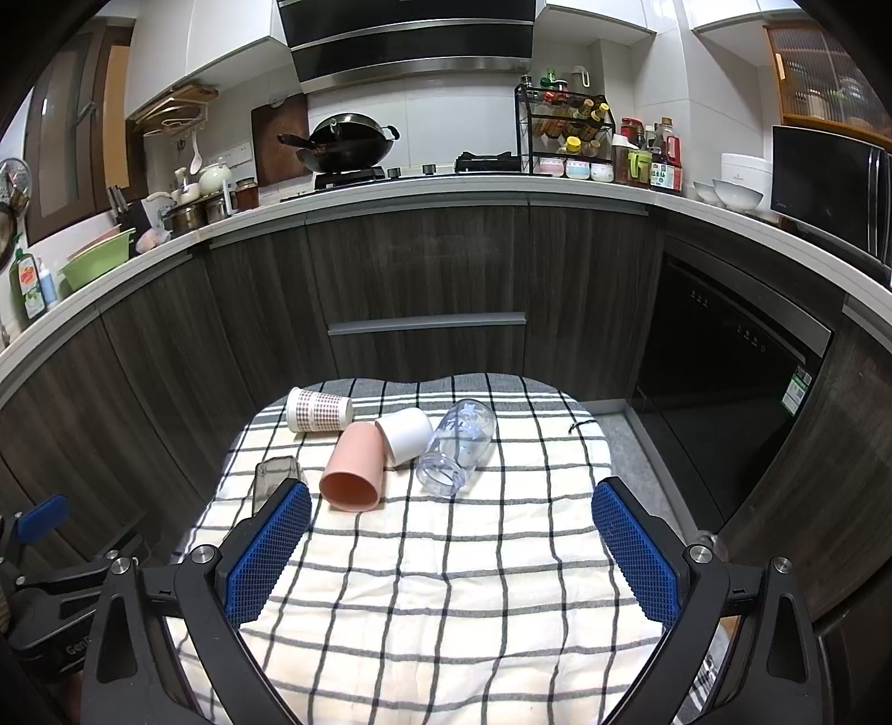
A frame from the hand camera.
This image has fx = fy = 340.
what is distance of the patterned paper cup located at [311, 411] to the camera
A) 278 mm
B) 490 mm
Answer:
B
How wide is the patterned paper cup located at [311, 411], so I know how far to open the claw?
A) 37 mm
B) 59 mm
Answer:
B
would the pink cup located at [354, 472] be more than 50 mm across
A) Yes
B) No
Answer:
A
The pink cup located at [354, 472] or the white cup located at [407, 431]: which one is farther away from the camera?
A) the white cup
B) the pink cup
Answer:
A
